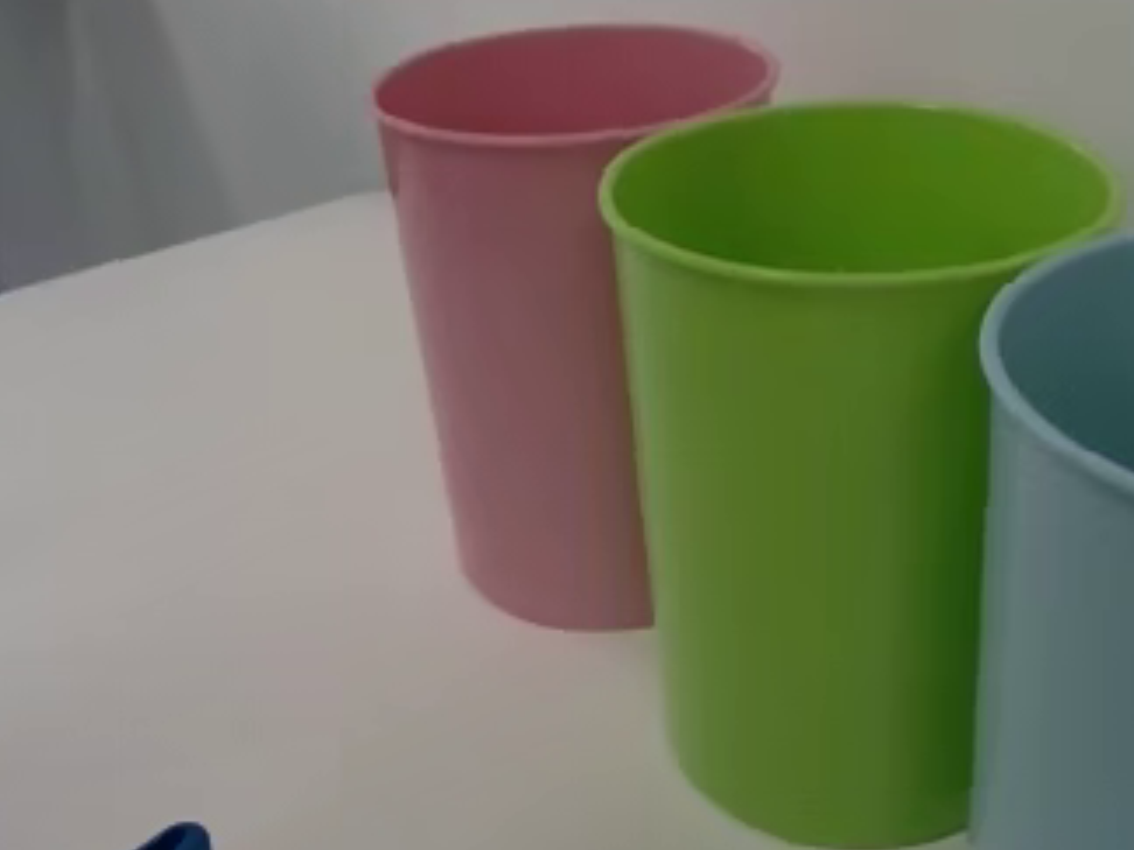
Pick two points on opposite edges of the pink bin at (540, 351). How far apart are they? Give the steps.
True span ≈ 24.9 cm
Opposite edges: (462, 569), (588, 27)
Span in the image = √((588 - 462)² + (569 - 27)²) = 556 px
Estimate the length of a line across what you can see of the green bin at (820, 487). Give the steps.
True span ≈ 26.6 cm
Opposite edges: (857, 106), (857, 848)
Span in the image = 848 - 106 = 742 px
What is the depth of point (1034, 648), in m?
0.33
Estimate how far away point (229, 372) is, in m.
0.82
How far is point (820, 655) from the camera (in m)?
0.44
